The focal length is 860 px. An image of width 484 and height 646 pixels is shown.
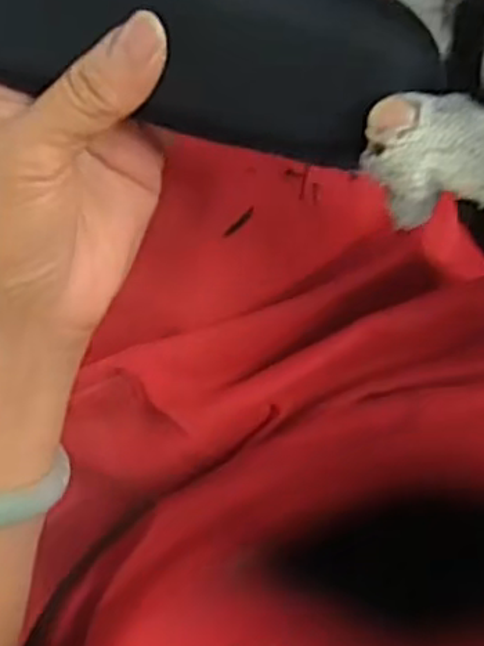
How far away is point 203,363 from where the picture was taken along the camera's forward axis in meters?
0.352

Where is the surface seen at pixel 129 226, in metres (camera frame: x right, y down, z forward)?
(-0.041, -0.035, 0.311)

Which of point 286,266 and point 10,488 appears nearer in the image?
point 10,488

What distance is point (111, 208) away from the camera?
0.308m

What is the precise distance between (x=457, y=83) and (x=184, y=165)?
118 mm

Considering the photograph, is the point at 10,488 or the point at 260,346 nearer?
the point at 10,488

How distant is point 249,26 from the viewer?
0.255 m

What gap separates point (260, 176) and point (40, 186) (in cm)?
12.9

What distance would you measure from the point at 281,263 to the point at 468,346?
0.087 m

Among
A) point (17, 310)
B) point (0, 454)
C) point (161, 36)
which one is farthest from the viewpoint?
point (0, 454)

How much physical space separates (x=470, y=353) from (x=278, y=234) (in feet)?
0.317

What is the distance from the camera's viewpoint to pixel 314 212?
38.6cm

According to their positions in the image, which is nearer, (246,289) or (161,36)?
(161,36)

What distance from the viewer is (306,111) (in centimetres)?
27.1

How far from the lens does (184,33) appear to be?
257 mm

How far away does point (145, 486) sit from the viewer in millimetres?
363

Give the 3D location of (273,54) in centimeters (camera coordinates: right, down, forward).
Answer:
(1.0, -8.3, 26.0)

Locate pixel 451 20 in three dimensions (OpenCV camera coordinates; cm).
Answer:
(6.5, -9.3, 25.8)

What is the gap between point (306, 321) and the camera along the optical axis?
368mm

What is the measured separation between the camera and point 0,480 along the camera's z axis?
0.316 m

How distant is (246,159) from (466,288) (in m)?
0.107

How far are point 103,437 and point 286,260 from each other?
0.108m

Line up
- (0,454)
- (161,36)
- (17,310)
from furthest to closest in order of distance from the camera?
(0,454)
(17,310)
(161,36)
